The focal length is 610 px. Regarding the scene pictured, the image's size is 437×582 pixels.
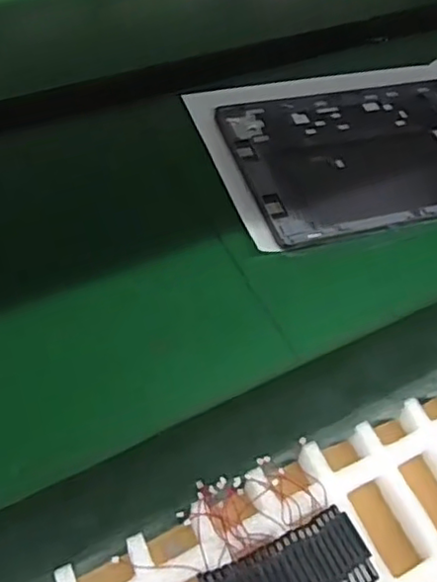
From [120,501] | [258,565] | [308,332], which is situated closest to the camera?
[258,565]

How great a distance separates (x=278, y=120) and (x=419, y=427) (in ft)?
0.998

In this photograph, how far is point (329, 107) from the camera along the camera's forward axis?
0.565m

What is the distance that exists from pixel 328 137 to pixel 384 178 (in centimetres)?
6.5

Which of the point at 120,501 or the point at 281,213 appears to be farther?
the point at 281,213

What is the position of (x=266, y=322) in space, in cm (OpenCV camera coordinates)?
(3.4, 2.0, 43.4)

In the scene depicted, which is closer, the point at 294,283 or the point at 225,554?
the point at 225,554

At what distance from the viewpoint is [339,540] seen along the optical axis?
304mm

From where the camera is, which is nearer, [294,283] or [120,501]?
[120,501]

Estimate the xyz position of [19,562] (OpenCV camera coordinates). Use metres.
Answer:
(-0.102, 0.137, 0.326)

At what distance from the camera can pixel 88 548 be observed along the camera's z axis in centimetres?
33.3

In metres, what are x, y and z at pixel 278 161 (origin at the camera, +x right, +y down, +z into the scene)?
(0.052, -0.113, 0.515)

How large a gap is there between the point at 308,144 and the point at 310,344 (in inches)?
7.92

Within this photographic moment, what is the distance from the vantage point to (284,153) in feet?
1.713

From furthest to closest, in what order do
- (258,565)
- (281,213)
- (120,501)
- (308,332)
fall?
(281,213) → (308,332) → (120,501) → (258,565)

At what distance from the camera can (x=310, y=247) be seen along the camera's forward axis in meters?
0.467

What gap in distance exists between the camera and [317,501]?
33.0cm

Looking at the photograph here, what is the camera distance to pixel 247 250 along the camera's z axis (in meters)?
0.457

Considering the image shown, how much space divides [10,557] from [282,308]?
226 millimetres

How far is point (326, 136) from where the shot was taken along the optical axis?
1.787 feet

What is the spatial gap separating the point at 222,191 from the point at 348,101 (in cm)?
18.5

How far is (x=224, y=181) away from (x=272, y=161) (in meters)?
0.050

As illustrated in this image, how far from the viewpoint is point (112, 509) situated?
0.343 m
